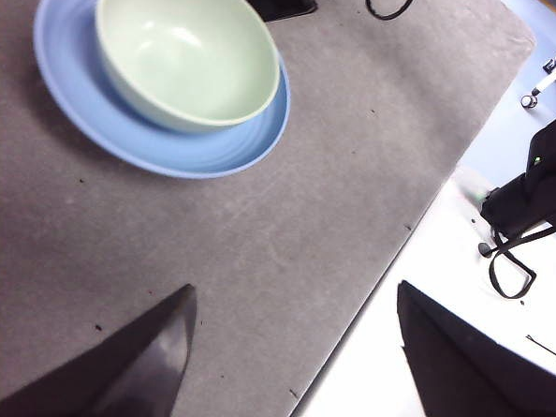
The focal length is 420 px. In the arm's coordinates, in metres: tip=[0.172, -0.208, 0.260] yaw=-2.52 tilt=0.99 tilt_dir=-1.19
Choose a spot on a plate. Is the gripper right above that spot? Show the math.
Plate: at (216, 145)
Going straight down, the gripper lands at: (190, 408)
Gap right in the picture ≈ -0.009 m, after correcting for the viewing angle (in raw pixels, the point is right of the landing spot)
Gap up in the picture ≈ 0.225 m
Picture right, in the arm's axes = (cos(yaw), sin(yaw)) = (cos(-2.52), sin(-2.52)) = (-0.813, -0.582)
Picture up, in the arm's axes = (-sin(yaw), cos(yaw)) = (0.582, -0.813)
Move = gap right × picture right + gap up × picture up = -0.009 × (-0.813, -0.582) + 0.225 × (0.582, -0.813) = (0.138, -0.178) m
New position = tip + move = (0.172, -0.208) + (0.138, -0.178) = (0.310, -0.386) m
Distance to move = √(0.138² + (-0.178)²) = 0.225 m
Lined up (within 0.02 m)? 0.225 ≥ 0.02, so no
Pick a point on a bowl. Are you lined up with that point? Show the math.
Bowl: at (183, 47)
Going straight down, the gripper lands at: (190, 408)
Gap right in the picture ≈ -0.056 m
Gap up in the picture ≈ 0.329 m
Picture right, in the arm's axes = (cos(yaw), sin(yaw)) = (cos(-2.52), sin(-2.52)) = (-0.813, -0.582)
Picture up, in the arm's axes = (-sin(yaw), cos(yaw)) = (0.582, -0.813)
Move = gap right × picture right + gap up × picture up = -0.056 × (-0.813, -0.582) + 0.329 × (0.582, -0.813) = (0.237, -0.235) m
New position = tip + move = (0.172, -0.208) + (0.237, -0.235) = (0.409, -0.443) m
Distance to move = √(0.237² + (-0.235)²) = 0.334 m
Lined up (within 0.02 m)? 0.334 ≥ 0.02, so no
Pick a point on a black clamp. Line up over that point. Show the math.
Black clamp: at (544, 192)
Going straight down, the gripper lands at: (190, 408)
Gap right in the picture ≈ 0.331 m
Gap up in the picture ≈ 0.207 m
Picture right, in the arm's axes = (cos(yaw), sin(yaw)) = (cos(-2.52), sin(-2.52)) = (-0.813, -0.582)
Picture up, in the arm's axes = (-sin(yaw), cos(yaw)) = (0.582, -0.813)
Move = gap right × picture right + gap up × picture up = 0.331 × (-0.813, -0.582) + 0.207 × (0.582, -0.813) = (-0.149, -0.361) m
New position = tip + move = (0.172, -0.208) + (-0.149, -0.361) = (0.023, -0.569) m
Distance to move = √((-0.149)² + (-0.361)²) = 0.391 m
Lined up to begin with (within 0.02 m)? 0.391 ≥ 0.02, so no
